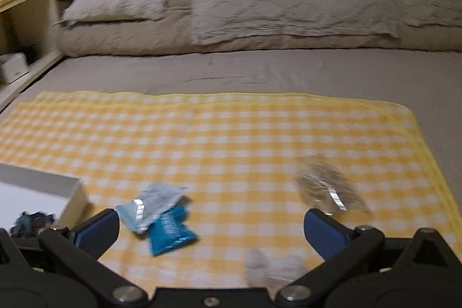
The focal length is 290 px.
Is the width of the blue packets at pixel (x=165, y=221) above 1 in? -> yes
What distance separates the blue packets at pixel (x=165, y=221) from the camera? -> about 36.4 cm
